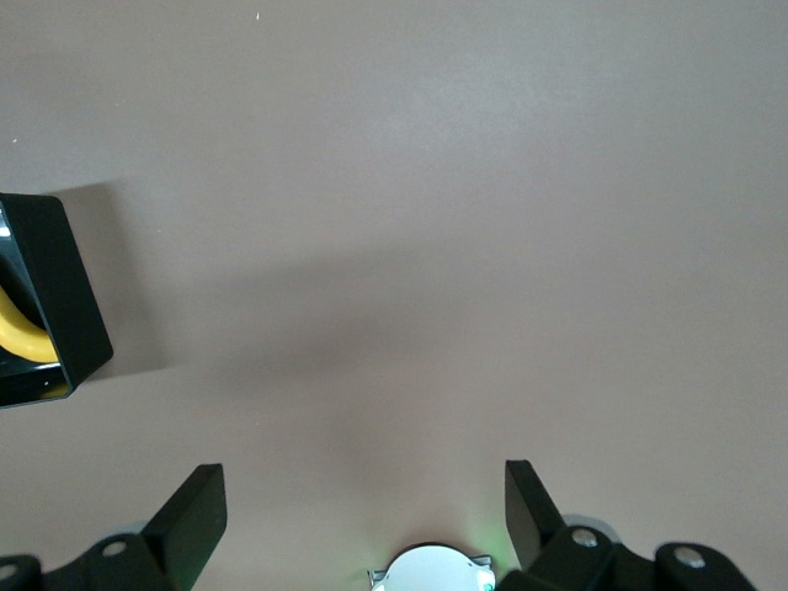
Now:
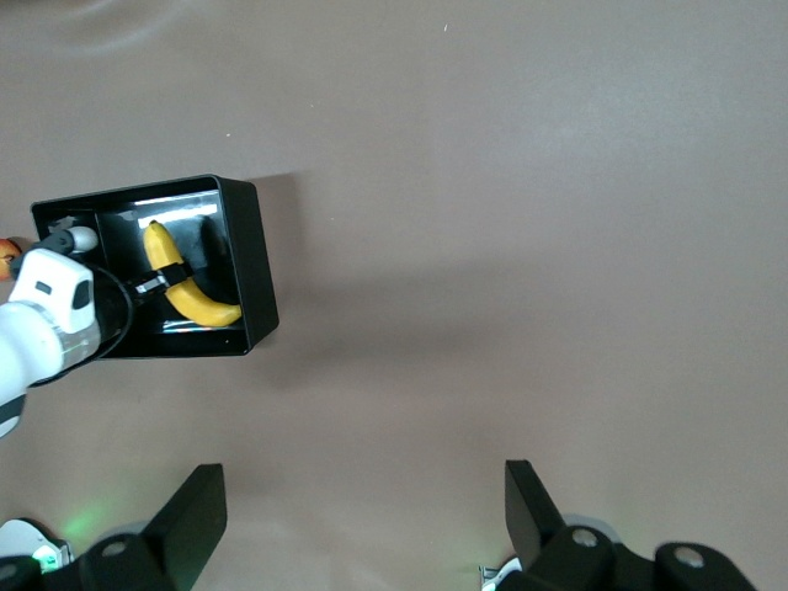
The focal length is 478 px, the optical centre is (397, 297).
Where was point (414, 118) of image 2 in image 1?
[236, 114]
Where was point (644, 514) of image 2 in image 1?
hidden
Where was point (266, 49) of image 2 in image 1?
[48, 37]
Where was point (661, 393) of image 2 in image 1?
[515, 371]
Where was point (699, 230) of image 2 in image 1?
[529, 213]
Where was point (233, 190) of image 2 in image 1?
[26, 207]
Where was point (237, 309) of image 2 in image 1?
[49, 342]
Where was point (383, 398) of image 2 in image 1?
[244, 416]
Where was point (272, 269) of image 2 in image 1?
[97, 291]
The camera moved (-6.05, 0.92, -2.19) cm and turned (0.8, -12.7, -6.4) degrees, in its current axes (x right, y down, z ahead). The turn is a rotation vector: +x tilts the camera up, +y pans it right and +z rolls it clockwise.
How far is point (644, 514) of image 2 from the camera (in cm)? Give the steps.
In image 1: hidden, so can't triangulate
Depth by eye: about 65.9 cm
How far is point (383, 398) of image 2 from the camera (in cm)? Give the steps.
In image 1: (244, 416)
Lens distortion: small
With the camera's turn undone = (244, 416) rotated by (-0.8, 12.7, 6.4) degrees = (342, 406)
Shift in x = 342 - 383 = -41 px
Pixels from centre = 342 - 397 = -55 px
Depth = (focal length * move right - pixels from centre * move ahead) / shift = (478 * (-6.05) - (-55) * (-2.19)) / (-41) = (-2891.9 - 120.45) / (-41) = -3012.35 / (-41) = 73.5 cm
